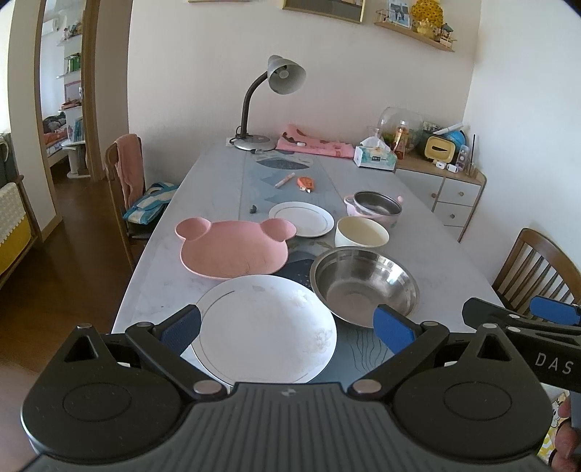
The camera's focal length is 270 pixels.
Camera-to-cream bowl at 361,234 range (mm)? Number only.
578
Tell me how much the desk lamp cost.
I can't tell the lamp's price from a photo.
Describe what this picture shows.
A black gripper reaches over a long grey table set with plates and bowls, with a desk lamp at the far end and chairs along the sides of the room.
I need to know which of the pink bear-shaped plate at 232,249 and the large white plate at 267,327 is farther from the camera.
pink bear-shaped plate
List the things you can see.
I can see a table, a pink plate, white plates, a steel bowl, a cream bowl, a desk lamp, a tissue box, chairs, drawers and a black gripper.
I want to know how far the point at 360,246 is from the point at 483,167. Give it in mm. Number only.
1222
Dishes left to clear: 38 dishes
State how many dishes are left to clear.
There are 38 dishes left to clear.
